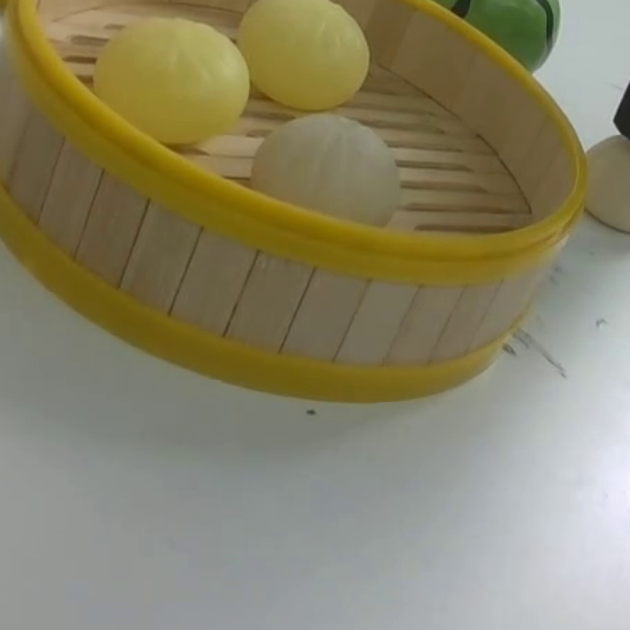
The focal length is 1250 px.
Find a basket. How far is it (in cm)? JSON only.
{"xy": [296, 302], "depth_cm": 39.4}
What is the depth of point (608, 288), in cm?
55.4
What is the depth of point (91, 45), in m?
0.493
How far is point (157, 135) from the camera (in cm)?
44.8
